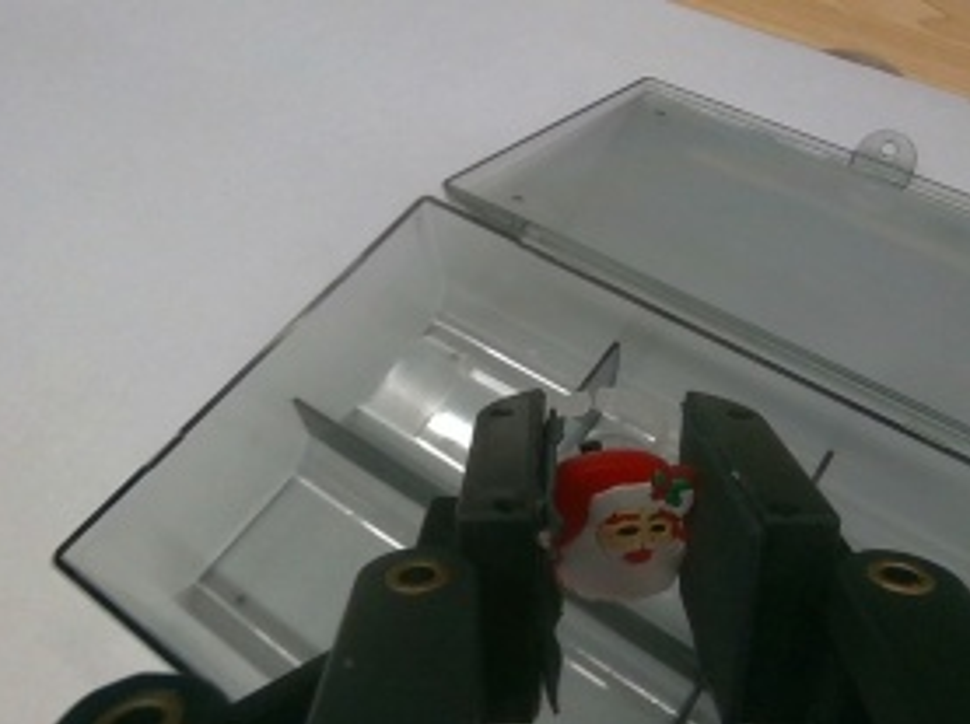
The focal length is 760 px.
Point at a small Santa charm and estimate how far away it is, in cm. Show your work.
Pixel: (625, 494)
Endpoints: (623, 452), (623, 599)
Apparent span = 599 - 452 = 147 px
Real span ≈ 1.8 cm
Depth = focal length * real span / apparent span = 760 * 1.8 / 147 = 9.3 cm
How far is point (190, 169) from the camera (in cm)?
27.6
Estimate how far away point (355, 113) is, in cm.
28.7
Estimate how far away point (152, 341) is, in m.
0.24
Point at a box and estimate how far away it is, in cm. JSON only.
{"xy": [677, 253], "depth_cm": 24.4}
